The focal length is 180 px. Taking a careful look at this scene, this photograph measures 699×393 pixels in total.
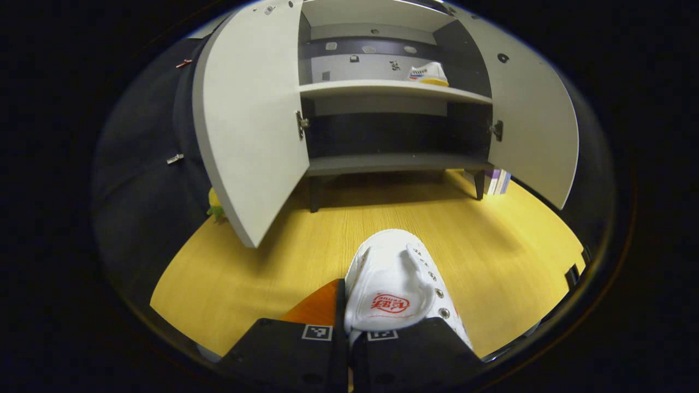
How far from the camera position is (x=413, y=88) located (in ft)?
0.89

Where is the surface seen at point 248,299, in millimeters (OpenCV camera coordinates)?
(-165, 189, 204)

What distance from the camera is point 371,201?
1.489 feet

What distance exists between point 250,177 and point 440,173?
630 mm

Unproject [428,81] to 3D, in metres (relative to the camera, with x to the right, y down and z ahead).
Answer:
(0.168, -0.278, 0.260)

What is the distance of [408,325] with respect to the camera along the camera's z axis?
2.61 inches

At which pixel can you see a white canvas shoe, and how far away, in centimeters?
(396, 284), 10.5 centimeters

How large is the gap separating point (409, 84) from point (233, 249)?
527 millimetres

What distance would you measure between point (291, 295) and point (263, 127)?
0.883 feet

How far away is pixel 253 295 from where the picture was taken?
21.4cm

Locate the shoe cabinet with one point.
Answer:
(382, 90)

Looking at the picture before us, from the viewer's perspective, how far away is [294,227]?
1.221ft

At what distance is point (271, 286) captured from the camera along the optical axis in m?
0.23

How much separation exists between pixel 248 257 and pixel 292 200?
23.6 centimetres

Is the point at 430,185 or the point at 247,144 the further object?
the point at 430,185

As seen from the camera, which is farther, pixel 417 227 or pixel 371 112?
pixel 371 112

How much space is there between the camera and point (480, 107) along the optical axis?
0.992 ft

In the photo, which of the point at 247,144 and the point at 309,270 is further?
the point at 309,270

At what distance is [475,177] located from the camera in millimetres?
375
